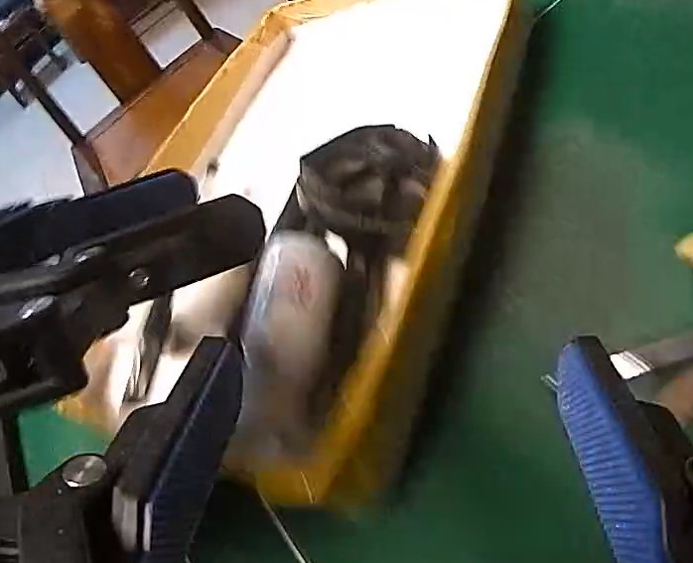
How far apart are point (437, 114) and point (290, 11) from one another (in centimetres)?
15.7

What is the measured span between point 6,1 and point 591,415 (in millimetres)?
4649

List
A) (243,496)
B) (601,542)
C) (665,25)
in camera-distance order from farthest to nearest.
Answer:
(665,25) → (243,496) → (601,542)

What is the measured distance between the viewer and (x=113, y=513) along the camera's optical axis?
7.5 cm

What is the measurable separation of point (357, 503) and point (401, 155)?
0.15 metres

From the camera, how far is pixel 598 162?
0.844 feet

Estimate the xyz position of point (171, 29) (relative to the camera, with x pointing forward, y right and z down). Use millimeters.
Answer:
(2966, -962, -1308)

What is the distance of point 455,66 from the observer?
1.046 ft

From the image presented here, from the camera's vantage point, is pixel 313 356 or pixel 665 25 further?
pixel 665 25

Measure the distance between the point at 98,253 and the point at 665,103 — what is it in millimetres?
255

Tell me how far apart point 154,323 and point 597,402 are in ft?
0.74

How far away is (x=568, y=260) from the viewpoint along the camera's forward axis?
23.8cm

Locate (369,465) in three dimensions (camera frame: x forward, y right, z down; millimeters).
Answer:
(194, 7, 60)

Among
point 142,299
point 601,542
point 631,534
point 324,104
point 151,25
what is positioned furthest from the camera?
point 151,25

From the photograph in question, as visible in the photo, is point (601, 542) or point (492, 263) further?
point (492, 263)

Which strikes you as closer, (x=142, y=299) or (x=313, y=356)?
(x=142, y=299)

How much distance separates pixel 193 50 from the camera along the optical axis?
125.1 cm

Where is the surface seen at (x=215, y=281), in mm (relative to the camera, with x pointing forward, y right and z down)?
(273, -59, 1)

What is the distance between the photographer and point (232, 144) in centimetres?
37.7

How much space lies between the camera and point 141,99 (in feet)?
3.96

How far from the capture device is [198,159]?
14.24 inches

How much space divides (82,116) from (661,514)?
3155mm

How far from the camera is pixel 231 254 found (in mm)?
155
